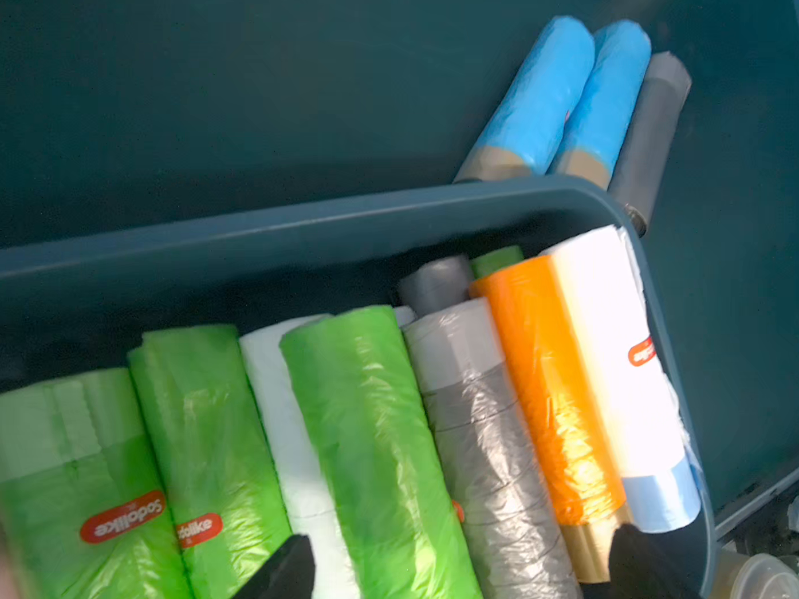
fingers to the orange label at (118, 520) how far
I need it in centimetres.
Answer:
12.4 centimetres
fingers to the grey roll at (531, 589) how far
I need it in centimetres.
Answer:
8.8 centimetres
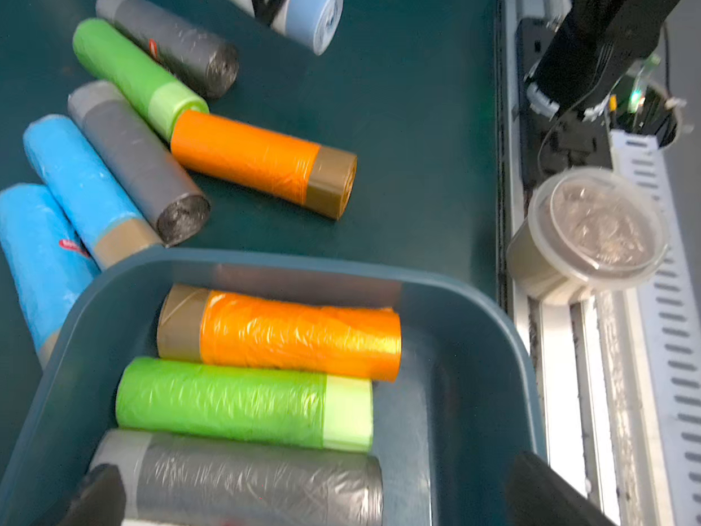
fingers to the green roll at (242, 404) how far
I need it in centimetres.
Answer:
13.0 centimetres
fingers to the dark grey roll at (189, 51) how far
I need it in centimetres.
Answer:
34.0 centimetres
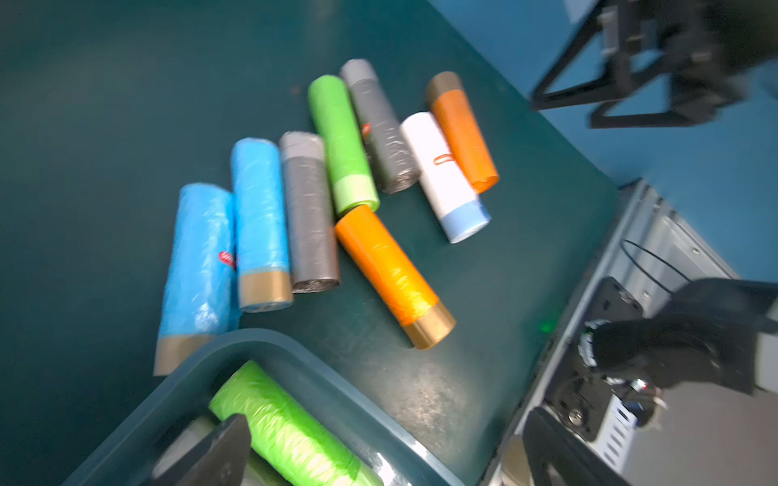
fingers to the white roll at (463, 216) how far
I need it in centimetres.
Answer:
24.1 centimetres
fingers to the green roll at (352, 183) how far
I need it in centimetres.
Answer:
21.7 centimetres
